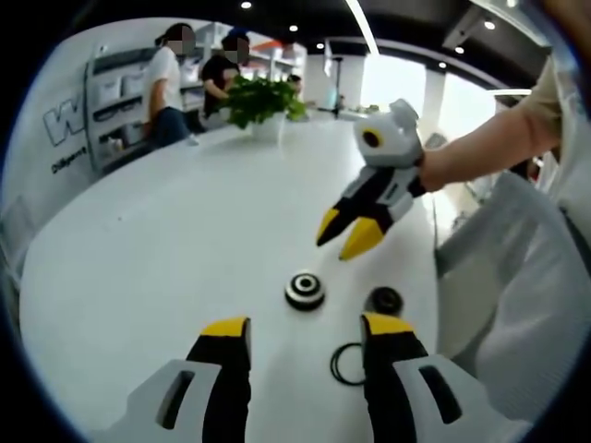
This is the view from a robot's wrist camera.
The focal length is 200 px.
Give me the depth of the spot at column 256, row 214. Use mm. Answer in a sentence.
The spot at column 256, row 214 appears at a camera distance of 328 mm.
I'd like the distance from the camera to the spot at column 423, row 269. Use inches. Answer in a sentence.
Along the camera's viewing axis, the spot at column 423, row 269 is 9.4 in out.
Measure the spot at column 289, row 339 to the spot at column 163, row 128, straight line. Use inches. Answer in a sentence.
The 3D distance between the spot at column 289, row 339 and the spot at column 163, row 128 comes to 50.5 in.
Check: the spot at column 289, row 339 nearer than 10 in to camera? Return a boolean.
True
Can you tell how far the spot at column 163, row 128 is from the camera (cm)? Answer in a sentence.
The spot at column 163, row 128 lies at roughly 85.6 cm from the camera.
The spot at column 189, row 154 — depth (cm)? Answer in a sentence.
The estimated depth of the spot at column 189, row 154 from the camera is 65.2 cm.
